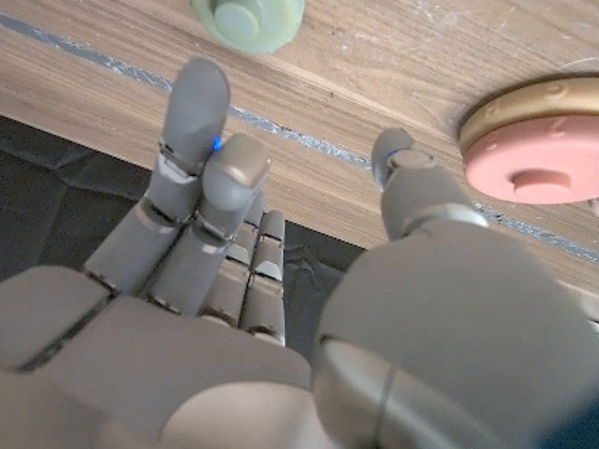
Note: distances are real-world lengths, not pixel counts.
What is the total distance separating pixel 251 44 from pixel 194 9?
3.5 cm

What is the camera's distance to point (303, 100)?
263 mm

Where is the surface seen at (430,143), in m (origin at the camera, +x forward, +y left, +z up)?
(0.282, -0.099, 0.058)

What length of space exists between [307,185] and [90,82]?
0.26m

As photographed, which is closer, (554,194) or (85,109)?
(554,194)

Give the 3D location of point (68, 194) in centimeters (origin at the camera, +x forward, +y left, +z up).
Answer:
(44.2, 34.6, 4.2)

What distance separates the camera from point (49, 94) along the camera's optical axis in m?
0.34

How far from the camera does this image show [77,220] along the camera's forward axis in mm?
440

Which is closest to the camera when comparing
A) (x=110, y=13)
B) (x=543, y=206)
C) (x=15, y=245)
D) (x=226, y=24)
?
(x=226, y=24)

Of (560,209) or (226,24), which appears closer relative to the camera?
(226,24)

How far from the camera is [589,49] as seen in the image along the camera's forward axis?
0.19 metres

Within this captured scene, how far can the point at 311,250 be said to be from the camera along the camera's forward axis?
0.58 meters

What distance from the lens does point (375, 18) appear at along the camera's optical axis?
188mm

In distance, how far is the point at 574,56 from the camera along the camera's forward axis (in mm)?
192

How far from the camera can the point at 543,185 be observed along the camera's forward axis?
221 millimetres

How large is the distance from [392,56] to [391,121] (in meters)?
0.06

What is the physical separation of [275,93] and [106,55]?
14.5cm

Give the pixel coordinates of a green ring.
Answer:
[242, 3]
